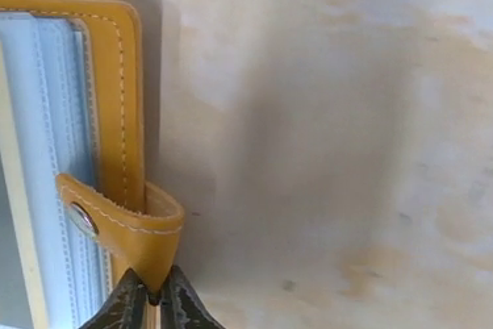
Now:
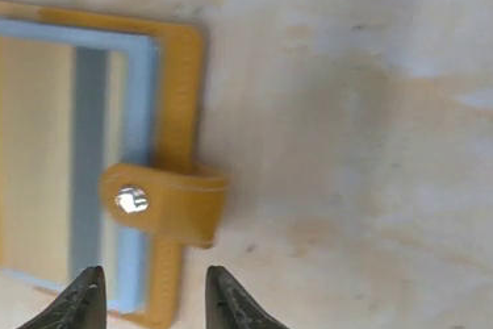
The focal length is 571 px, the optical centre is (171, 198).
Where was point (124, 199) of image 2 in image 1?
moved
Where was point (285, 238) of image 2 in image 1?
[335, 271]
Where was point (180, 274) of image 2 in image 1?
hidden
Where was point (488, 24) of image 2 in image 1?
out of view
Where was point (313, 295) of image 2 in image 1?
out of view
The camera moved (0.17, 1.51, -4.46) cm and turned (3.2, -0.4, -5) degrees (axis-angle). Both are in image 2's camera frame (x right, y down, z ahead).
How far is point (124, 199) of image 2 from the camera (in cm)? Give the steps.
In image 1: it moved, so can't triangulate
Estimated depth: about 17.5 cm
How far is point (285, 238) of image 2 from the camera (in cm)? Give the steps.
In image 1: (335, 271)
Lens distortion: small
With the camera's turn undone = (335, 271) rotated by (-3.2, 0.4, 5) degrees = (332, 318)
Disparity in y = 318 - 238 = 80 px
Pixels from centre = 318 - 198 = 120 px
Depth = (focal length * move down - pixels from centre * move ahead) / disparity = (571 * 1.51 - 120 * (-4.46)) / 80 = (862.21 - (-535.2)) / 80 = 1397.41 / 80 = 17.5 cm
